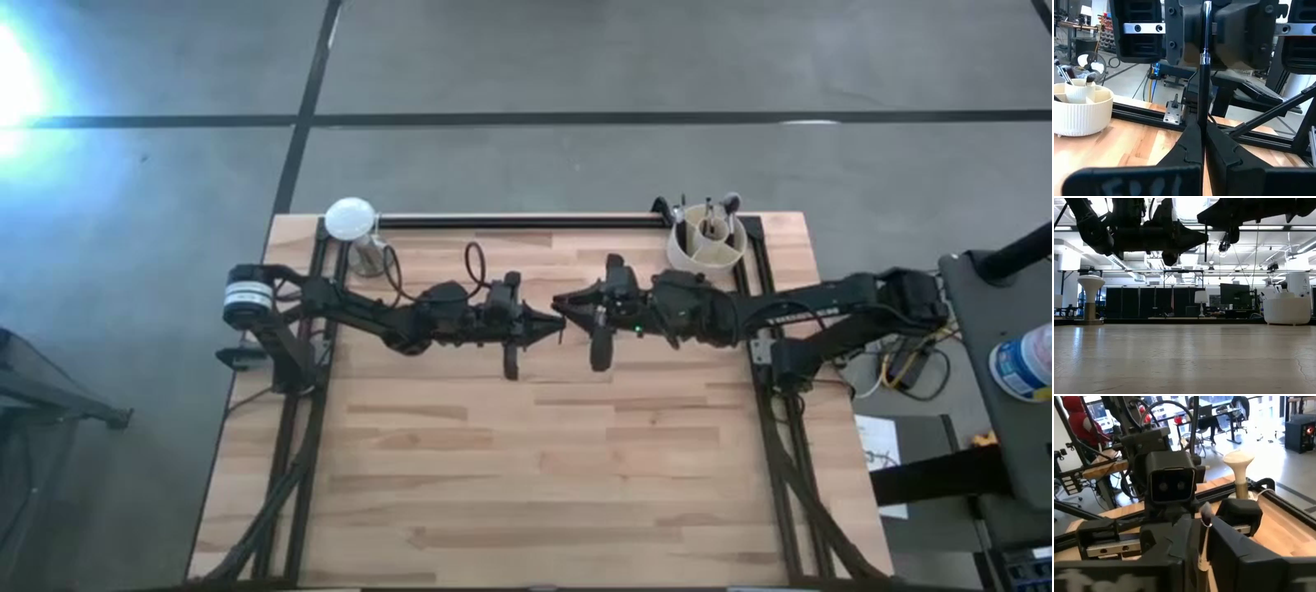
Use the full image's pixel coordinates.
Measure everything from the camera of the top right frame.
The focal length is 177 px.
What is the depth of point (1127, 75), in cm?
405.3
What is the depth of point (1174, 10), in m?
0.12
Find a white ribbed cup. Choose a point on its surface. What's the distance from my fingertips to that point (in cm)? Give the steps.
Where the fingertips would meet: at (1204, 130), depth ≈ 11.0 cm
White ribbed cup: at (1076, 113), depth ≈ 37.1 cm
Forward = object depth - fingertip depth = 37.1 - 11.0 = 26.1 cm
Right of the fingertips ≈ -24.7 cm
Down from the fingertips ≈ 1.1 cm
Distance = √(forward² + right² + down²) = √(26.1² + (-24.7)² + 1.1²) = 36.0 cm
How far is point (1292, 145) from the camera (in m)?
0.57
